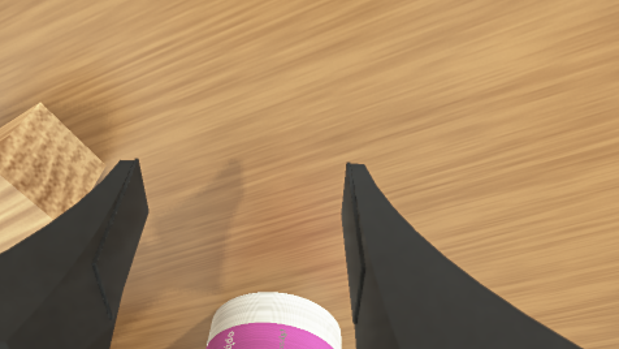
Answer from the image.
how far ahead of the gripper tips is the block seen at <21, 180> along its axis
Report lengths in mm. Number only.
29

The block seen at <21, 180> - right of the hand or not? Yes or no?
No

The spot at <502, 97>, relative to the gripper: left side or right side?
right

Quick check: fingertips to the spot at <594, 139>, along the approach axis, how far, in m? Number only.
0.046

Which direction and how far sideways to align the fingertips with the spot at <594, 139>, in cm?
11.2 right

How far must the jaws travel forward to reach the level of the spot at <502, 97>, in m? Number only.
0.048

